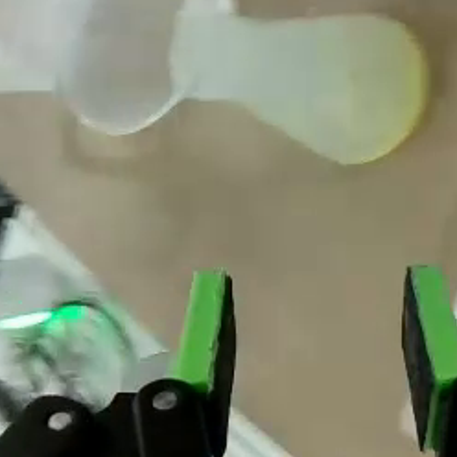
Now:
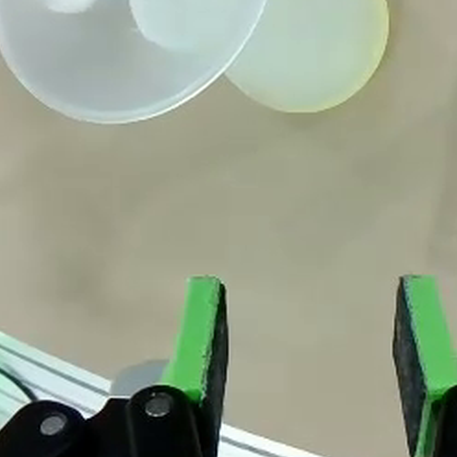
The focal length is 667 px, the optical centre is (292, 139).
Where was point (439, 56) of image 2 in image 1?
out of view
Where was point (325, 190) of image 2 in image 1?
[352, 228]
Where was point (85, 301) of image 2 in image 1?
[165, 271]
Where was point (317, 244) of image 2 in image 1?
[337, 271]
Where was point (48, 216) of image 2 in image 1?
[155, 197]
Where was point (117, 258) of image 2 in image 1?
[194, 243]
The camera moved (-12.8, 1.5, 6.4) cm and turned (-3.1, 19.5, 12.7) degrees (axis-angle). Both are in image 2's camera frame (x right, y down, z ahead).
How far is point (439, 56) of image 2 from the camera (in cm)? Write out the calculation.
In image 1: out of view, so can't triangulate
Depth by eye ≈ 37.9 cm
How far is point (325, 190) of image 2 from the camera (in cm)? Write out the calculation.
In image 1: (352, 228)
Lens distortion: small
With the camera's turn undone = (352, 228) rotated by (3.1, -19.5, -12.7) degrees = (138, 203)
Parallax in x = 138 − 325 = -187 px
Pixels from centre = 138 − 292 = -154 px
Depth = (focal length × move right − pixels from centre × move ahead) ÷ parallax = (667 × (-12.8) − (-154) × 6.4) ÷ (-187) = (-8537.6 − (-985.6)) ÷ (-187) = -7552 ÷ (-187) = 40.4 cm
